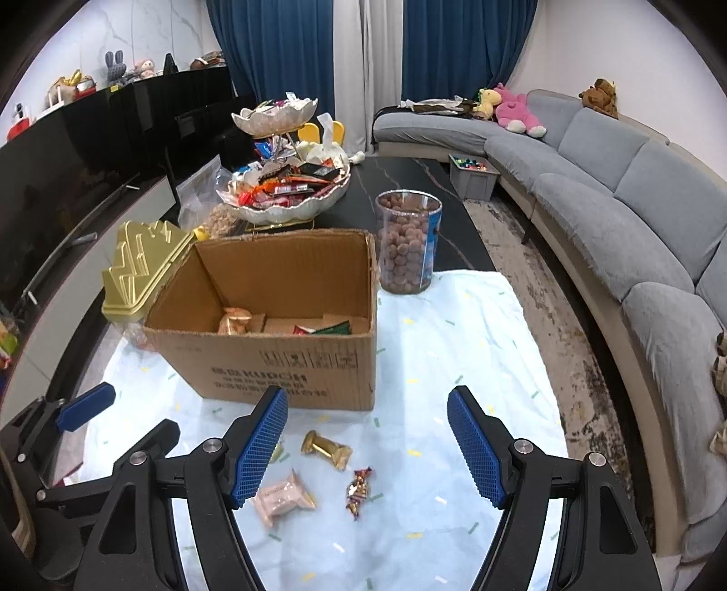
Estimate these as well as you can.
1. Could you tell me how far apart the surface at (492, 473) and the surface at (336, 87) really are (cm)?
approx. 266.0 cm
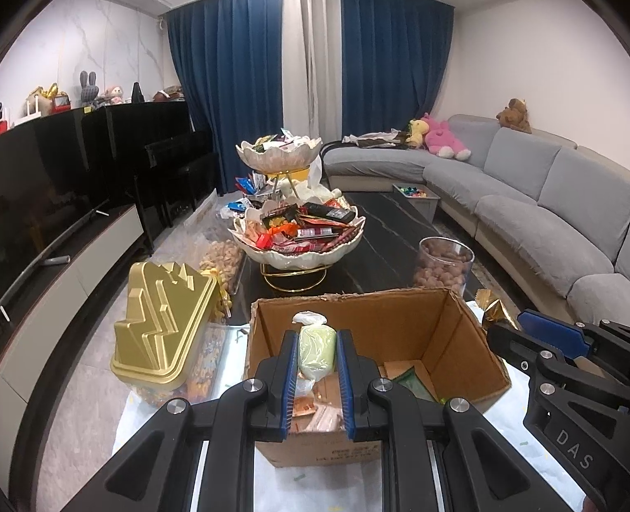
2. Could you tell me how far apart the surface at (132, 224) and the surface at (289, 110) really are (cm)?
approx. 174.2 cm
